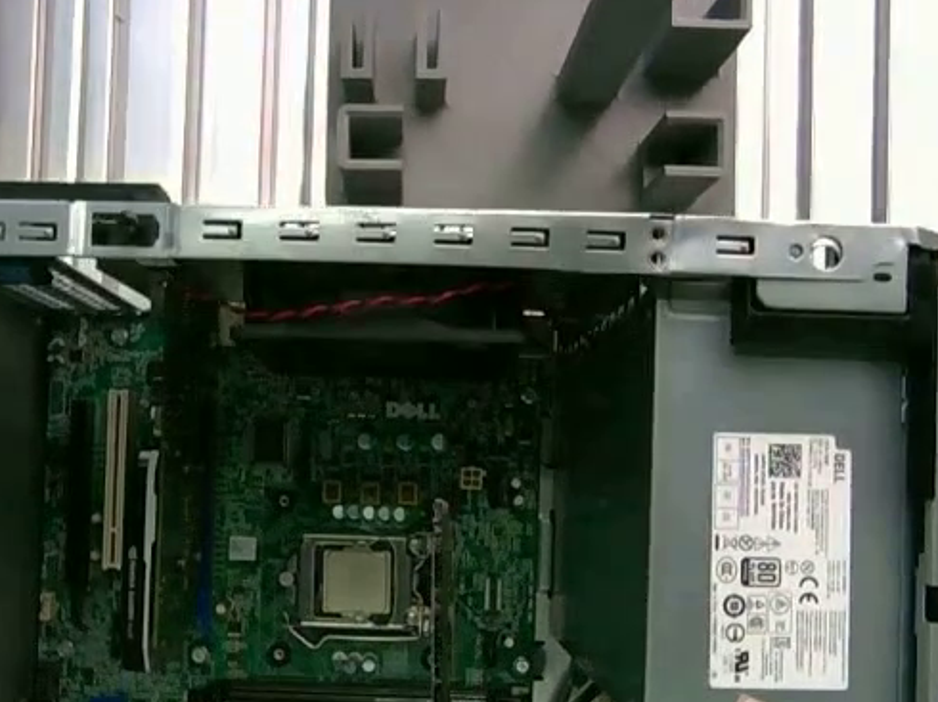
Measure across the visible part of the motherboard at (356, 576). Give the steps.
Real size: about 24.2 cm
Endpoints: (42, 561), (537, 585)
Size in pixels = sqrt((537 - 42)^2 + (585 - 561)^2) = 496 px
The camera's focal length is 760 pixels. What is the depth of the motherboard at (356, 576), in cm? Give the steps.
Distance = focal length * real size / size in pixels = 760 * 24.2 / 496 = 37.1 cm
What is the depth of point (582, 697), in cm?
35.8
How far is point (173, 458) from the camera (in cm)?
30.9
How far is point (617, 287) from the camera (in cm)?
23.7
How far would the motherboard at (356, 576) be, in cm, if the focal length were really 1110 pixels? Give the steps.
Distance = focal length * real size / size in pixels = 1110 * 24.2 / 496 = 54.2 cm
